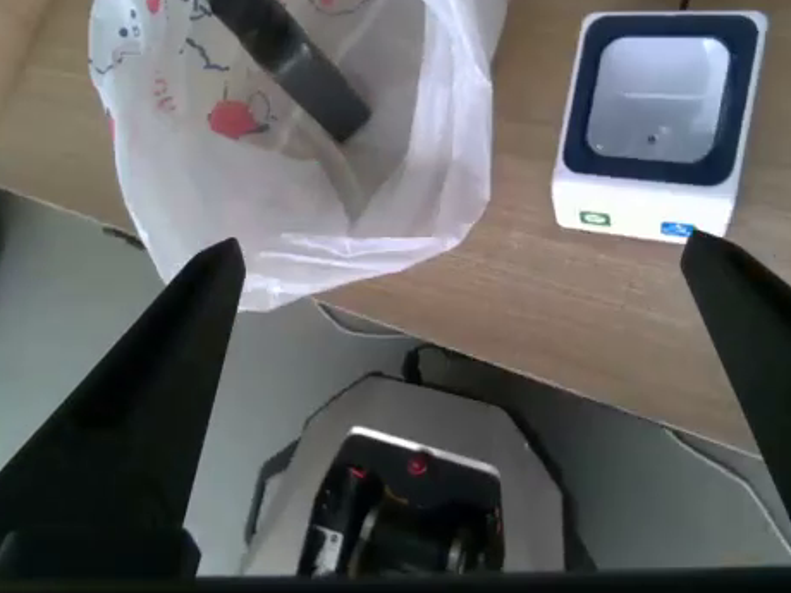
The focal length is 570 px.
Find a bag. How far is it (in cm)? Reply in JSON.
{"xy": [298, 183], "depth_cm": 41.3}
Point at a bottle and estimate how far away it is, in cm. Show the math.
Pixel: (291, 54)
Edge pixels: (263, 69), (304, 33)
Size in the image = sqrt((304 - 263)^2 + (69 - 33)^2) = 55 px
Physical size ≈ 3.5 cm
Distance from the camera = focal length * physical size / size in the image = 570 * 3.5 / 55 = 36.3 cm
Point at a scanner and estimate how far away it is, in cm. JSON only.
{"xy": [659, 122], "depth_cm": 29.5}
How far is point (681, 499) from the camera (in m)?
0.914
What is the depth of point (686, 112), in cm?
29.0
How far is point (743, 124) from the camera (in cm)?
27.8
